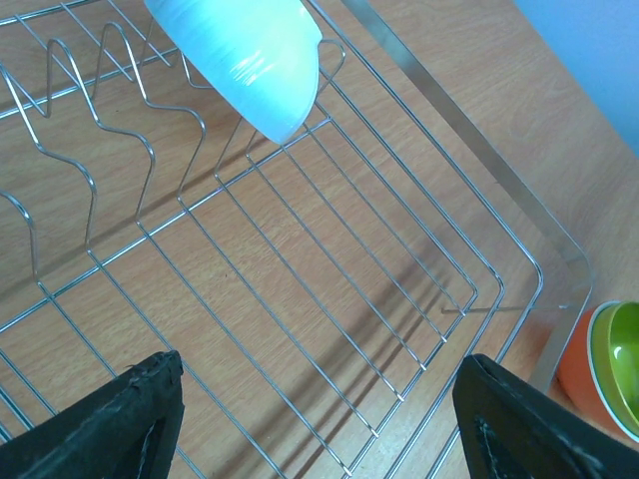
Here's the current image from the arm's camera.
> Give me the range from the camera to the orange bowl at pixel x=574, y=371. Give it in centimetres. Leave out the unit.
32.8
> Tell me: the spot at pixel x=472, y=372 or the spot at pixel x=229, y=303, which is nearer the camera?
spot at pixel x=472, y=372
> For this image, determine the depth of the spot at pixel x=413, y=434. Give it in centimetres. Leave out the unit.
28.4
> I need the actual distance from the spot at pixel x=413, y=434 to the orange bowl at pixel x=574, y=371, not the on-screen one. Give it in centimetres. Leave out the unit.
15.7
> distance from camera to the spot at pixel x=275, y=421? Give it in centimetres. Leave out the unit.
25.6
